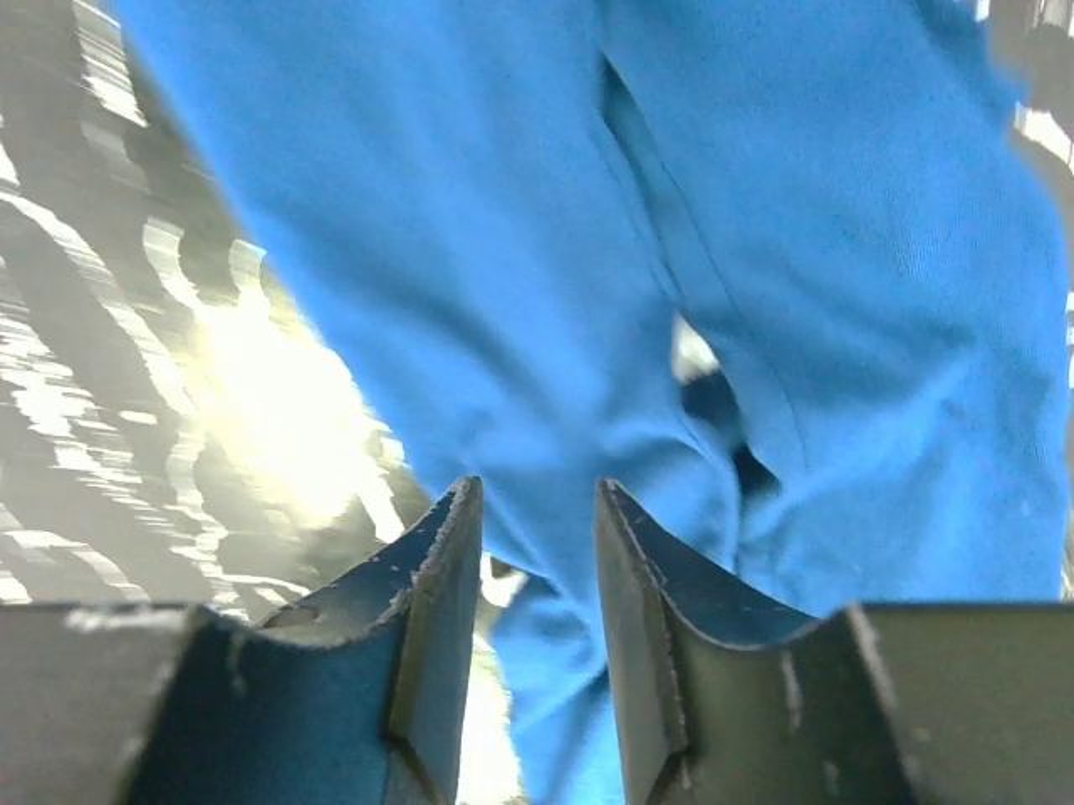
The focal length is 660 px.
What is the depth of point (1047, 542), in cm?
21.3
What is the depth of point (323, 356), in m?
0.217
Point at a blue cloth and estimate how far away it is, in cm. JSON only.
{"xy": [490, 192], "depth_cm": 18.2}
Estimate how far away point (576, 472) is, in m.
0.209
